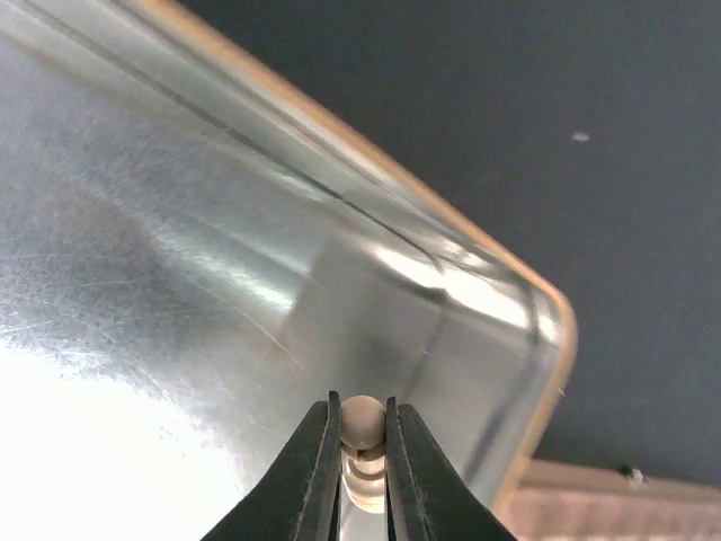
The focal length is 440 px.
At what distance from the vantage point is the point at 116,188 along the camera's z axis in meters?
0.108

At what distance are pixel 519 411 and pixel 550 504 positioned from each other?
1.53 inches

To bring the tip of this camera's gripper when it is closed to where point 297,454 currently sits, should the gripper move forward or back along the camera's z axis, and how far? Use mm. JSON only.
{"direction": "back", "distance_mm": 29}

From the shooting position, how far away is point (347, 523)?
6.07 inches

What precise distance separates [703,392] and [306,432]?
1.094 ft

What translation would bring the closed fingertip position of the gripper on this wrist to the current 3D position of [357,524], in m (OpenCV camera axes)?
(-0.002, 0.055, 0.059)

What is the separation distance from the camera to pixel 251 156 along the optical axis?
0.404 ft

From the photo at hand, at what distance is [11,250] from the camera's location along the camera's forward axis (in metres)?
0.100

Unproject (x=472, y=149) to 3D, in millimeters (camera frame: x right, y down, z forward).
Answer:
(41, -45, 162)

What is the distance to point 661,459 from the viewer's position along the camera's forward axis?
0.934ft

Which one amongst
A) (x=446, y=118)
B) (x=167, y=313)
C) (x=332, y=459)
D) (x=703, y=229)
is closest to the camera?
(x=332, y=459)

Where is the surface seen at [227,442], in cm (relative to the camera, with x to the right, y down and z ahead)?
(-4.1, 5.2, 13.4)

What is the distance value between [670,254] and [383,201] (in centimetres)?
19.2

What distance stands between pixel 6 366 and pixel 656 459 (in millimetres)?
341

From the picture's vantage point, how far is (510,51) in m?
0.162

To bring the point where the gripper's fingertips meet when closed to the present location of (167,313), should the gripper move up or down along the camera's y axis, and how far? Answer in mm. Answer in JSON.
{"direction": "up", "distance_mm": 22}

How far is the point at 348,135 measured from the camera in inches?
5.35

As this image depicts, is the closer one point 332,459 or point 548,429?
point 332,459

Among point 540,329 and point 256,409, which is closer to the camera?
point 256,409

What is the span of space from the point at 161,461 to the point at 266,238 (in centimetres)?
7.1

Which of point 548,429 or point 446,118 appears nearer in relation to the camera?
point 446,118

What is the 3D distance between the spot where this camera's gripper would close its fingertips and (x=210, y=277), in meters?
0.060

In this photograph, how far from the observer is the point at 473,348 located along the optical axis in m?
0.180

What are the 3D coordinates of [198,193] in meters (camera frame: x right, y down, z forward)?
(-0.043, -0.021, 0.117)

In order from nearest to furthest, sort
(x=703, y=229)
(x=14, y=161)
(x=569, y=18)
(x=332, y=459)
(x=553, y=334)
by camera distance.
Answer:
1. (x=332, y=459)
2. (x=14, y=161)
3. (x=569, y=18)
4. (x=553, y=334)
5. (x=703, y=229)

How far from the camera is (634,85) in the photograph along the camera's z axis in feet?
0.659
